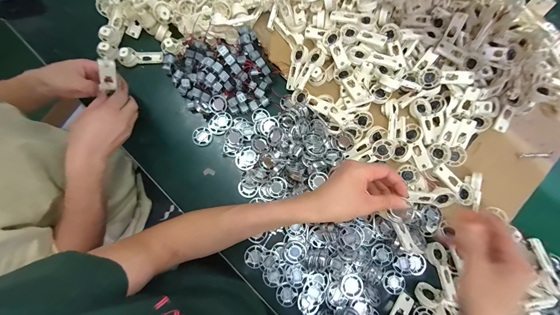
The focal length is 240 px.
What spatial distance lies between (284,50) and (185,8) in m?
0.248

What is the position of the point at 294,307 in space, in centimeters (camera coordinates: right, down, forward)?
(2.7, 27.5, 43.7)

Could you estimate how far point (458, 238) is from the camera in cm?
32.3

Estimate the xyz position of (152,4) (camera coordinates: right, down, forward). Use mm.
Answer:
(-281, -336, 526)

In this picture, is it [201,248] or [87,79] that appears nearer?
[201,248]

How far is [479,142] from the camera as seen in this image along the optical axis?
0.511 meters

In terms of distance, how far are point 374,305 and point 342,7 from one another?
0.597 meters

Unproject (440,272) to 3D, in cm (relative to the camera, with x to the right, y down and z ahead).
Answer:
(28.8, 20.6, 42.9)

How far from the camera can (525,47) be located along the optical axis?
1.640ft

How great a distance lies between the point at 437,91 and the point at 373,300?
1.383 feet

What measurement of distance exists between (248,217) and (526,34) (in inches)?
25.54

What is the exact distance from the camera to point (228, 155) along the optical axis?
1.643 ft

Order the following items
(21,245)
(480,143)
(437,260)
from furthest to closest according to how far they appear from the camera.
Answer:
(480,143)
(437,260)
(21,245)

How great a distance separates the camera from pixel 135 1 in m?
0.527

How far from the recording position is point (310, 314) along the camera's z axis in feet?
1.398

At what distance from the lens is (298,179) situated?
1.516 feet

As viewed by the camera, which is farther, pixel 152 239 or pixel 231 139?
pixel 231 139

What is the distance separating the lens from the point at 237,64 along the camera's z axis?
502mm

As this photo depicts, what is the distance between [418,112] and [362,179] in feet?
0.810

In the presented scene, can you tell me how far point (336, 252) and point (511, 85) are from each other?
49.1 cm

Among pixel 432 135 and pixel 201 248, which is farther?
pixel 432 135

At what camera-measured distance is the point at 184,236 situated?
15.16 inches

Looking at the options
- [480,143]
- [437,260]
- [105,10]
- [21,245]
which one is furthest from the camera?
[105,10]
